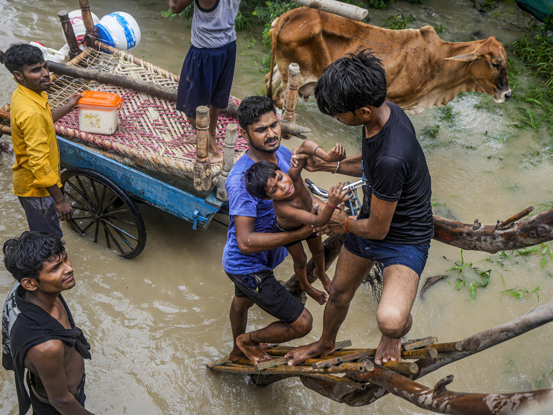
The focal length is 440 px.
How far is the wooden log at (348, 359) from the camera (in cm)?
244.3
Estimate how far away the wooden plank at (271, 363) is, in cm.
289.6
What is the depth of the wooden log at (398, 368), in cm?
209.6
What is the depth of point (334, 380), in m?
2.479
